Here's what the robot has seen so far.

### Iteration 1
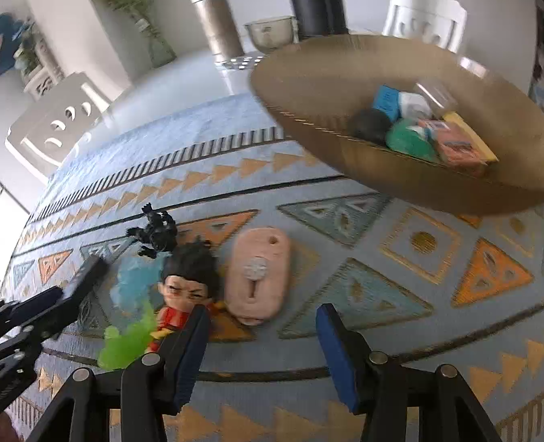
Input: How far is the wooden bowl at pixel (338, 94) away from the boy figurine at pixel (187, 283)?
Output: 22.6 cm
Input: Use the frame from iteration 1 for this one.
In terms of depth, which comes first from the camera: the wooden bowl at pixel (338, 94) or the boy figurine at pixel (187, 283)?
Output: the boy figurine

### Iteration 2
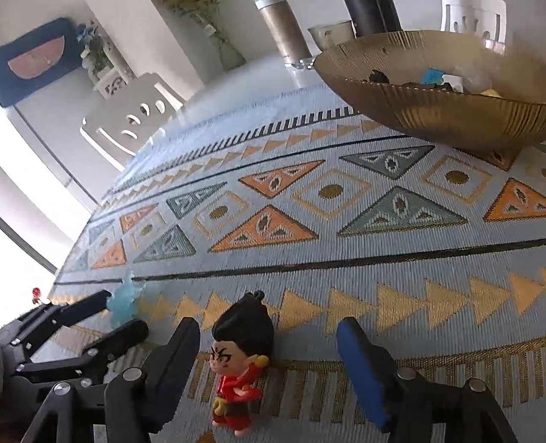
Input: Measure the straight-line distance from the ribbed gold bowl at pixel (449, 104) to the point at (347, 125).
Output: 14.6 cm
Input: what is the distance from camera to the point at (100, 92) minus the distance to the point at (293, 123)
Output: 63.9 cm
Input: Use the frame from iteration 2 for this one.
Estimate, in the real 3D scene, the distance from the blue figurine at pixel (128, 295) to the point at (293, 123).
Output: 25.2 cm
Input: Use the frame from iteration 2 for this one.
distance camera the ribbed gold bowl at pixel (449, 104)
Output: 11.0 cm

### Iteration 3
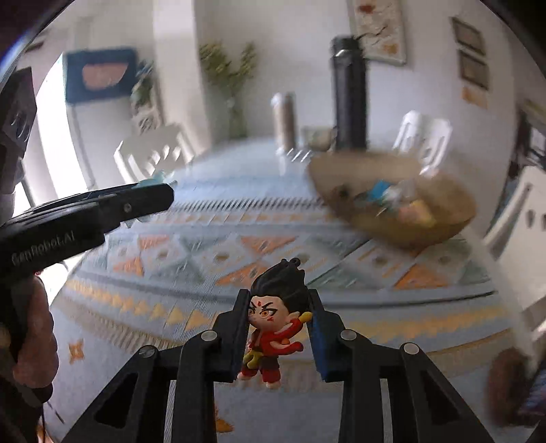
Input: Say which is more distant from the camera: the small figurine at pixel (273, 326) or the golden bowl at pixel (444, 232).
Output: the golden bowl
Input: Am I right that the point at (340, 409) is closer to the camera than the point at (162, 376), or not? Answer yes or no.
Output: no
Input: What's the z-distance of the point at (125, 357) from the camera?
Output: 15.2 cm
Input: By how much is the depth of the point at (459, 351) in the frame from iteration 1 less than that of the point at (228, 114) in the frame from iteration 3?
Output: 78.7 cm
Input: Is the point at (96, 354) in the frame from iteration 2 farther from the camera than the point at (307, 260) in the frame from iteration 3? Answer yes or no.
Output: no
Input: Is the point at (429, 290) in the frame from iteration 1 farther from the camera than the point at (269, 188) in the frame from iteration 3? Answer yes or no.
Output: no
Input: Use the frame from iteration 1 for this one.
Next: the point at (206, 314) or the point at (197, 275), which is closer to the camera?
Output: the point at (206, 314)
